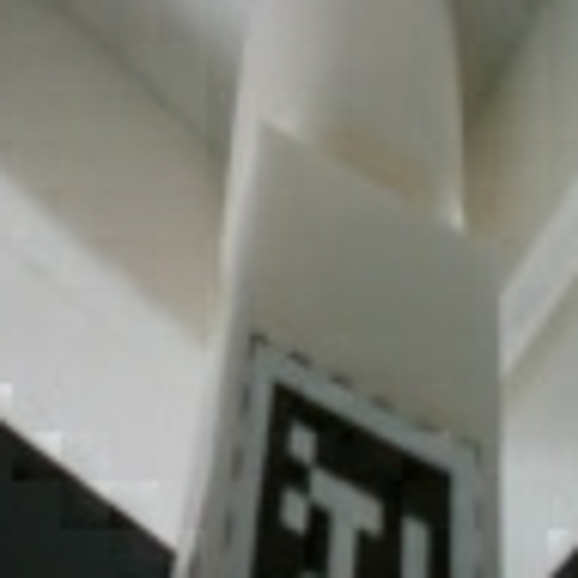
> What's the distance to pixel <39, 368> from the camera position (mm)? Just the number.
144
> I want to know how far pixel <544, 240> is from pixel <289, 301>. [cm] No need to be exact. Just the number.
4
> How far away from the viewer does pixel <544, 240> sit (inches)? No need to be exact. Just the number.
5
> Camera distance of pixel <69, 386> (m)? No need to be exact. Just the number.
0.14
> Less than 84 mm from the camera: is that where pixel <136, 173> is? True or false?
False
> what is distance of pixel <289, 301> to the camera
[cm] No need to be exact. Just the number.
11
